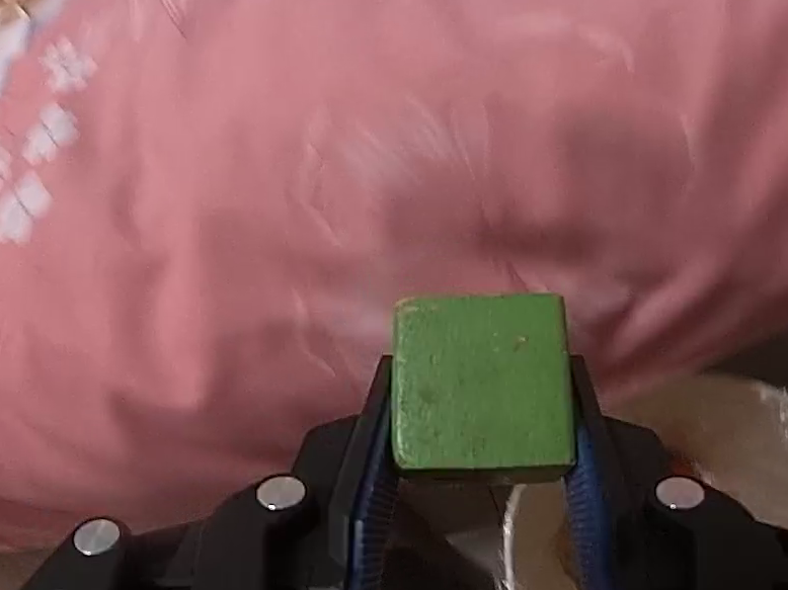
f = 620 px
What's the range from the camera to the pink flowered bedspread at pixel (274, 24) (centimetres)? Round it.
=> 23cm
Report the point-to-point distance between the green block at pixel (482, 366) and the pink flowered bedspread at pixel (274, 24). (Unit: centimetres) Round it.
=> 19cm
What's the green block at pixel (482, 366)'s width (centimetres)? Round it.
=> 3cm
